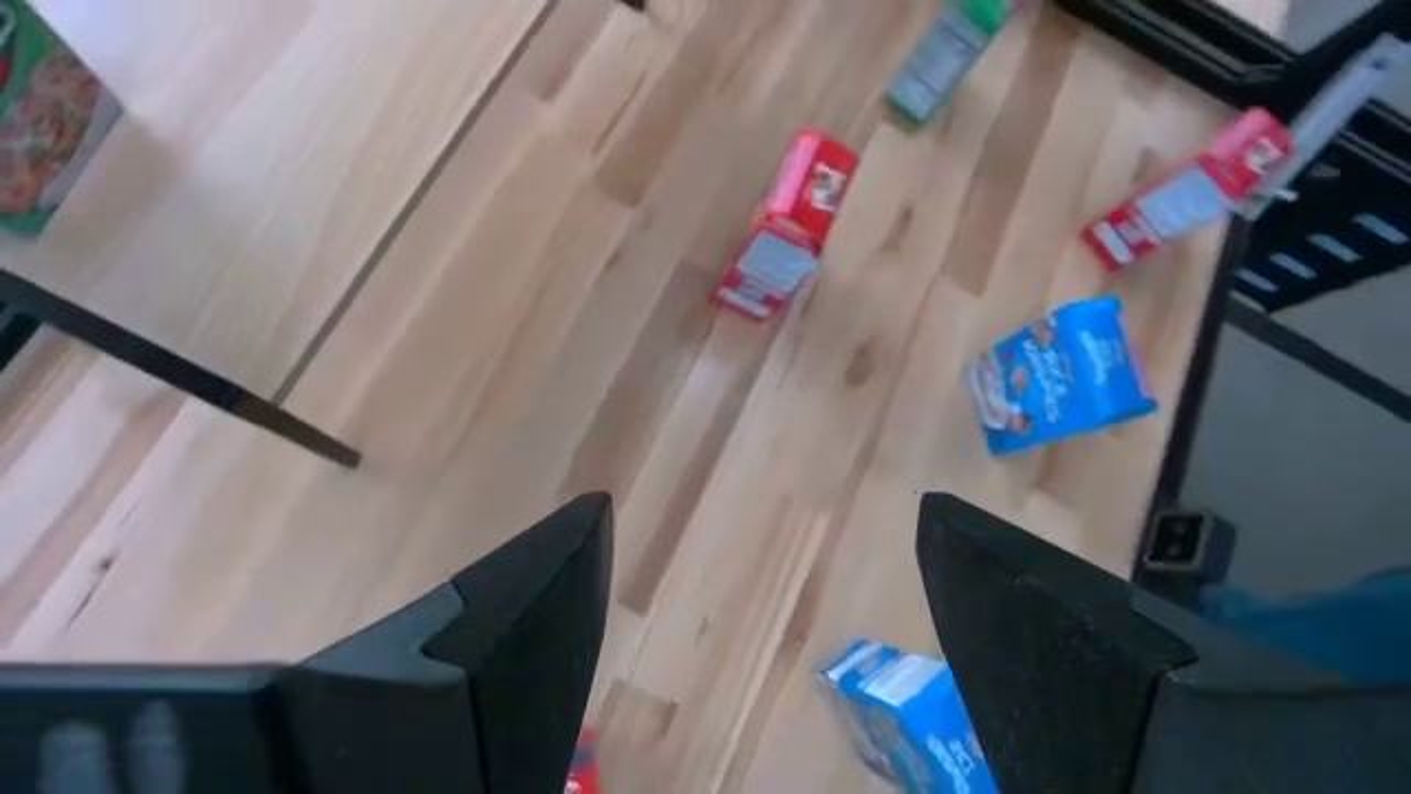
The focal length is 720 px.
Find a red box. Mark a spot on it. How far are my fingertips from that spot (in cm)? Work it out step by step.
Where the fingertips would meet: at (776, 528), depth ≈ 11.0 cm
Red box: at (1198, 195), depth ≈ 49.1 cm
Ahead = object depth - fingertip depth = 49.1 - 11.0 = 38.1 cm
Right of the fingertips ≈ 32.9 cm
Down from the fingertips ≈ -16.3 cm
Straight-line distance = sqrt(ahead^2 + right^2 + down^2) = sqrt(38.1^2 + 32.9^2 + (-16.3)^2) = 52.9 cm
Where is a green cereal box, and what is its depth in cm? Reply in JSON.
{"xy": [60, 111], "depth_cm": 29.0}
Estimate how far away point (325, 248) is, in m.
0.32
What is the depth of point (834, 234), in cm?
54.5
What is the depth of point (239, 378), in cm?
30.4
